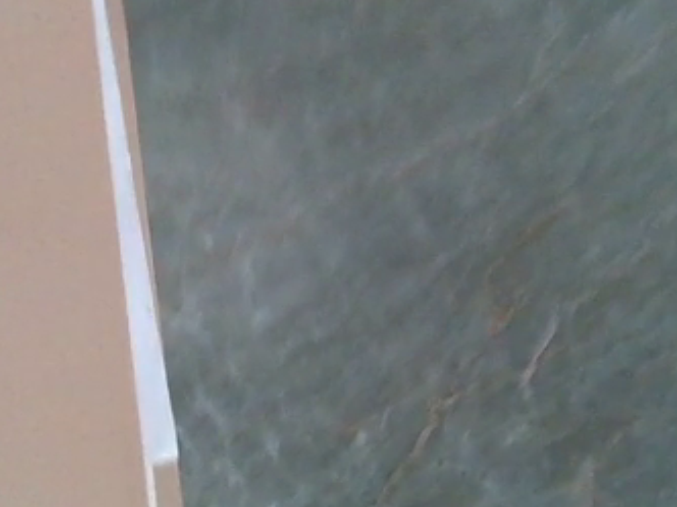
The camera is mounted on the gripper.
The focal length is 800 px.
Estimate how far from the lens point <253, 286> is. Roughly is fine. Approximately 11 in.
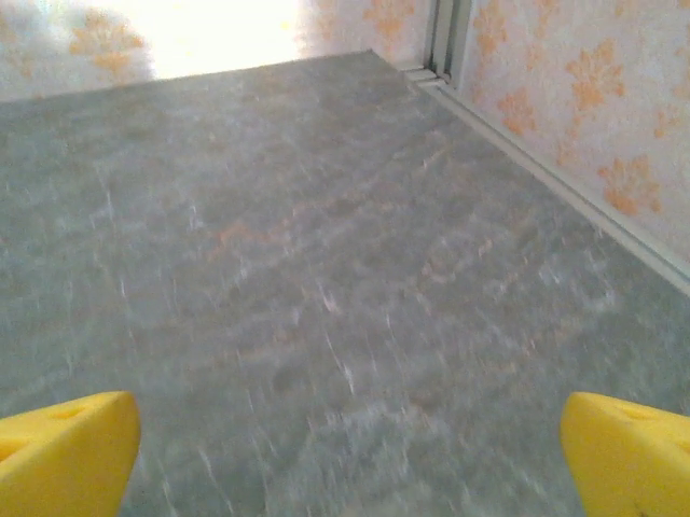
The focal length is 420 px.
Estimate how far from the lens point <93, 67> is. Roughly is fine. Approximately 16 in.
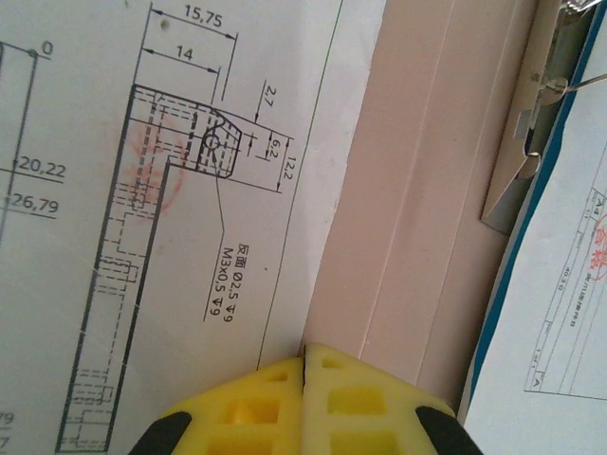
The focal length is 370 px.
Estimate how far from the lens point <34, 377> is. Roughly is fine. Approximately 3 in.
